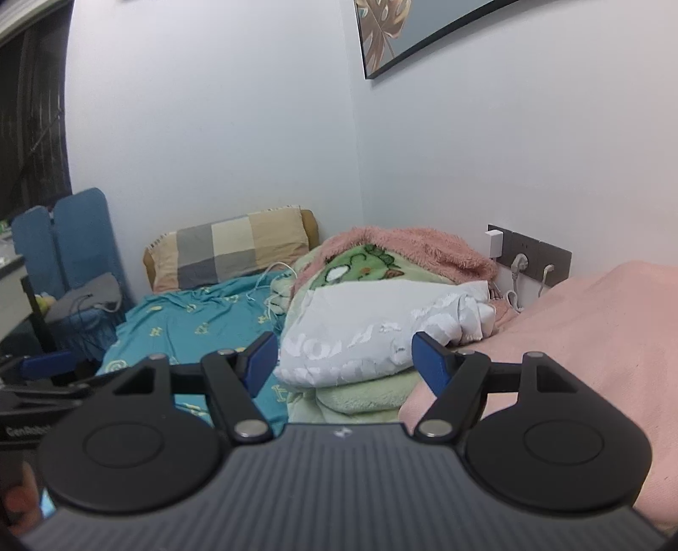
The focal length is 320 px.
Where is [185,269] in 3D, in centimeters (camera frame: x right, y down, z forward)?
(-66.1, 2.4, 118.9)

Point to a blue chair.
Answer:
(64,246)

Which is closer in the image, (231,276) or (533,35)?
(533,35)

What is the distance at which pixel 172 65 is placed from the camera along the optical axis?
1.182 meters

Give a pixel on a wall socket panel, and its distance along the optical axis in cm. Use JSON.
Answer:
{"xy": [530, 254], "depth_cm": 58.9}

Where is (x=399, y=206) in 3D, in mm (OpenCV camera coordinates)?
(214, -226, 1220)

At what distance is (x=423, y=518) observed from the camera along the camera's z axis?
34 mm

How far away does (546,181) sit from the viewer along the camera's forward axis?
513 mm

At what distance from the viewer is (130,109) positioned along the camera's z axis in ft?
3.883

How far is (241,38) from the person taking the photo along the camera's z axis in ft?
4.083

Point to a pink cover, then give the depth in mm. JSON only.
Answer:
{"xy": [593, 331], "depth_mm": 200}

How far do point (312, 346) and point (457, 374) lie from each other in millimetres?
362

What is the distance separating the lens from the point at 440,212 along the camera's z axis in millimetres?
943

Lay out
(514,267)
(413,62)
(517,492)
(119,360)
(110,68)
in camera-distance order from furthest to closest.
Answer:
(110,68), (413,62), (119,360), (514,267), (517,492)

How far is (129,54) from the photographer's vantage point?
1077 mm

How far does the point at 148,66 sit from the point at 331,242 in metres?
1.410

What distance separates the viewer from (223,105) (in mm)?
1330

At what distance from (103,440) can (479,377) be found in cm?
9.3

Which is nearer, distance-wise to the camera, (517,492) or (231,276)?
(517,492)

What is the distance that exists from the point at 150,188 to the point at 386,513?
5.517ft
